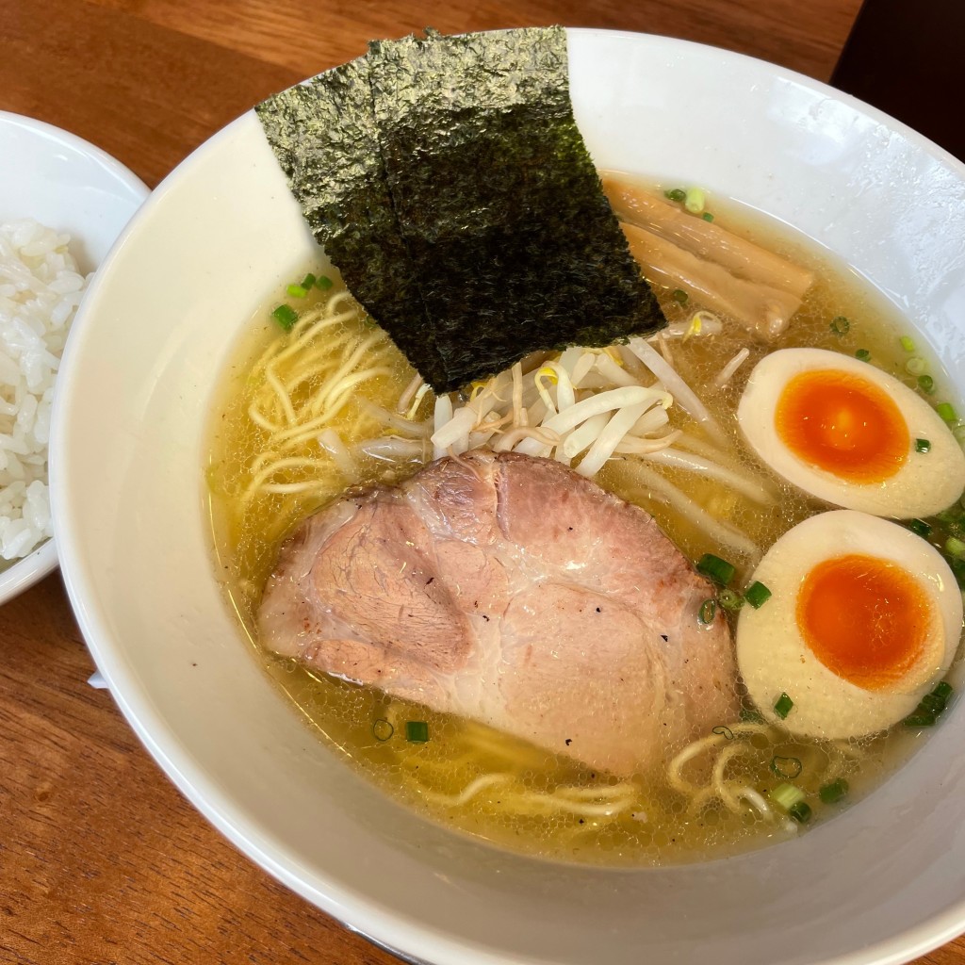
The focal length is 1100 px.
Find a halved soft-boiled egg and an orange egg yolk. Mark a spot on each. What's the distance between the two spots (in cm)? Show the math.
Halved soft-boiled egg: at (849, 626), depth ≈ 22.7 cm
Orange egg yolk: at (865, 619), depth ≈ 22.7 cm
Offset in the image plane ≈ 0.4 cm
Depth offset = 22.7 − 22.7 = 0.0 cm
Distance = √(offset in the image plane² + depth offset²) = √(0.4² + 0.0²) = 0.4 cm
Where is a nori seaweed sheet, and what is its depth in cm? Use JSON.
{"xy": [460, 199], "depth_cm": 25.2}
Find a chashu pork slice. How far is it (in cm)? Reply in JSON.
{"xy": [510, 609], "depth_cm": 22.7}
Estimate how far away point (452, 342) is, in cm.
24.3
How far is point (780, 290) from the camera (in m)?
0.272
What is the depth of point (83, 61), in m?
0.298
